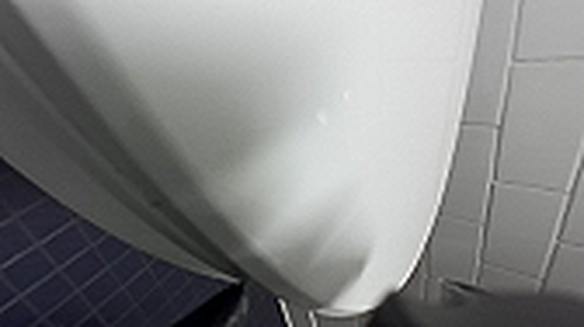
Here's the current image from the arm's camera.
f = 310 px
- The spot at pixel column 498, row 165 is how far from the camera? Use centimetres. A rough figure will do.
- 40 centimeters
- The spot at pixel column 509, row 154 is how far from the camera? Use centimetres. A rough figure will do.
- 38 centimeters
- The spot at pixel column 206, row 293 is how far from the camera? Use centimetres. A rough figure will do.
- 71 centimeters
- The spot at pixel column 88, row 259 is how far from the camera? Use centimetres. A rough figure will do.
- 49 centimeters
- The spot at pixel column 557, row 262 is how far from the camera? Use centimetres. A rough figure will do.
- 42 centimeters
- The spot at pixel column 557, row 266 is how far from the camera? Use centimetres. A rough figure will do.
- 42 centimeters
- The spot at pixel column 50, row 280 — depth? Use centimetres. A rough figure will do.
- 45 centimeters
